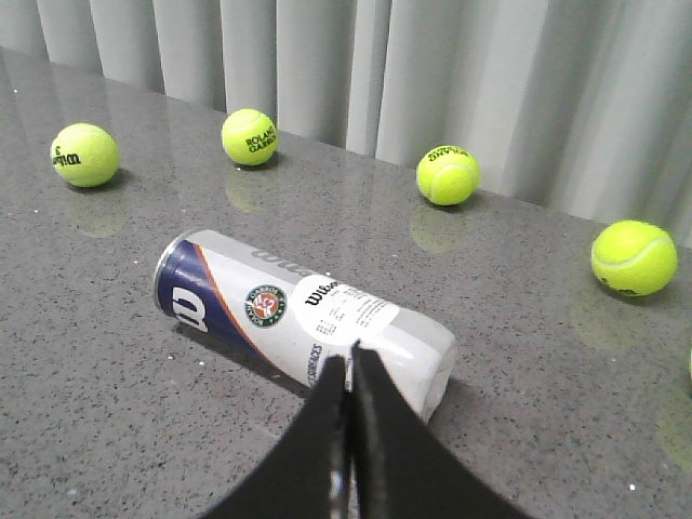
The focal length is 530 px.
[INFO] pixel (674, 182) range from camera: 58cm
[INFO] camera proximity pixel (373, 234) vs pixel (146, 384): Pixel (146, 384)
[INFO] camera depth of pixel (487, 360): 41cm
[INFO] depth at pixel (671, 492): 32cm
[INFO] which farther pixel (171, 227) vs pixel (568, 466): Pixel (171, 227)
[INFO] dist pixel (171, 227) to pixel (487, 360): 32cm
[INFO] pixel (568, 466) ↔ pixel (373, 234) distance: 28cm
